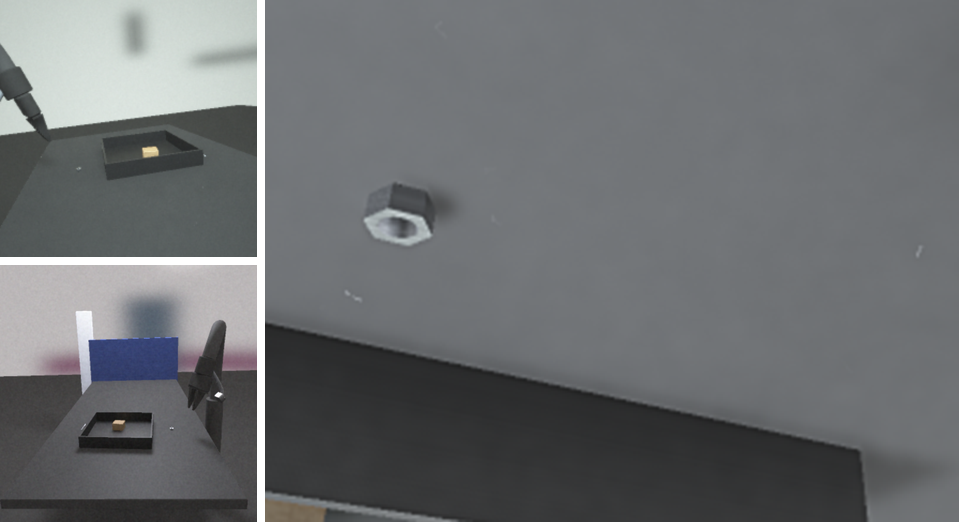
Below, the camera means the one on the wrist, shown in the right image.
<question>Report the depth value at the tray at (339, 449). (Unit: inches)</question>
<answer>around 10.3in</answer>
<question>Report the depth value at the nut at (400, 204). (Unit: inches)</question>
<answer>around 8.1in</answer>
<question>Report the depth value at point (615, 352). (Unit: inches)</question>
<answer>around 10.9in</answer>
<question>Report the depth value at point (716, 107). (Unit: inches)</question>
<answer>around 7.2in</answer>
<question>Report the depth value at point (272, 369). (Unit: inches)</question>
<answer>around 10.4in</answer>
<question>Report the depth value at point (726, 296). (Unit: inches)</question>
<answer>around 9.7in</answer>
